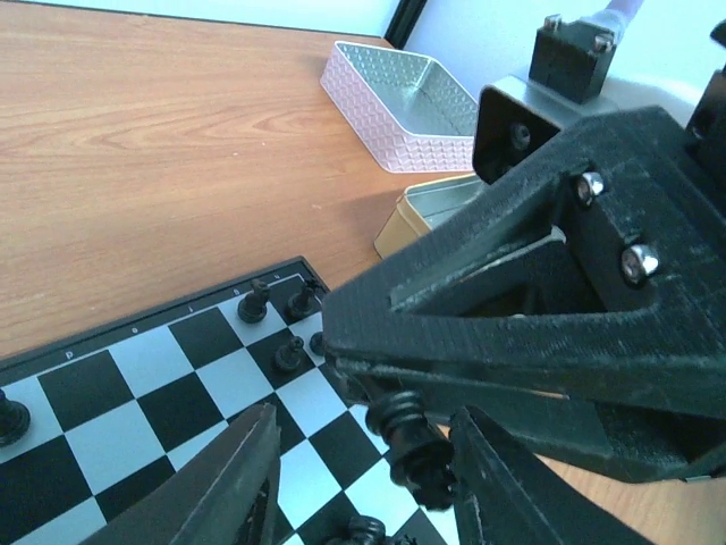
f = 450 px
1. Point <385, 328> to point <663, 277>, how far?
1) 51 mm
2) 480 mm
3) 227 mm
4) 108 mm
1
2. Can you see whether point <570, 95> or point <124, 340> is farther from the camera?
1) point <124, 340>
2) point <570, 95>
1
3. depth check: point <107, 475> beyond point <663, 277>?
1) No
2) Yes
2
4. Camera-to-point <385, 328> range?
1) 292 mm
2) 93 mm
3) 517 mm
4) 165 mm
2
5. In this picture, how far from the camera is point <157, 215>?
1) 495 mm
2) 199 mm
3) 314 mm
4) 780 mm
3
